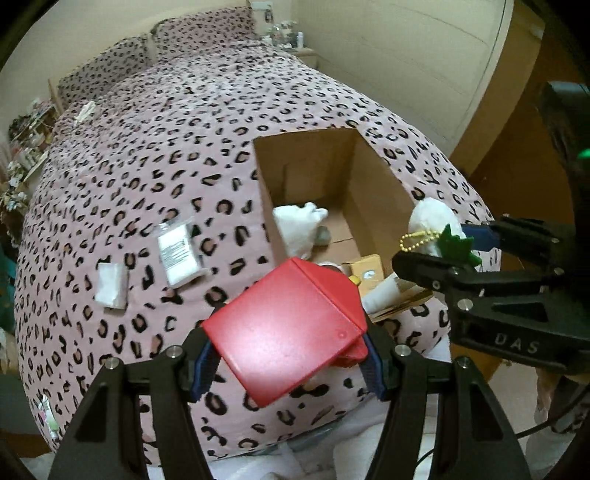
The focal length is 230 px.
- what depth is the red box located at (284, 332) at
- Around 8.1 centimeters.
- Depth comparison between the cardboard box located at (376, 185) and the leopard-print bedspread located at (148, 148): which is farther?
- The leopard-print bedspread.
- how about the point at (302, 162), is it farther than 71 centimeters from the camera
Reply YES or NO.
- NO.
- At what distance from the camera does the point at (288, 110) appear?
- Around 55.6 centimeters.
